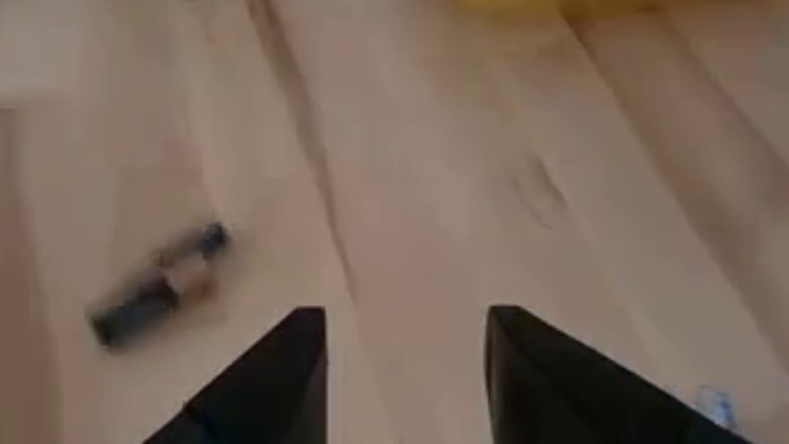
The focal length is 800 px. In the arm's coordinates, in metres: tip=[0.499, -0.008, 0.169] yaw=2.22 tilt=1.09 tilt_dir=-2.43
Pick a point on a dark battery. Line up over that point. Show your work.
Dark battery: pixel (159, 282)
Spot straight below the gripper: below the image
Gap right in the image ≈ -0.089 m
Gap up in the image ≈ 0.121 m
Image right, in the arm's axes = (cos(yaw), sin(yaw)) = (cos(2.22), sin(2.22)) = (-0.605, 0.797)
Image up, in the arm's axes = (-sin(yaw), cos(yaw)) = (-0.797, -0.605)
Move = gap right × image right + gap up × image up = -0.089 × (-0.605, 0.797) + 0.121 × (-0.797, -0.605) = (-0.043, -0.144) m
Goal = tip + move = (0.499, -0.008) + (-0.043, -0.144) = (0.456, -0.152) m
Distance to move = √((-0.043)² + (-0.144)²) = 0.150 m
Lined up to begin with (within 0.02 m)? 0.150 ≥ 0.02, so no
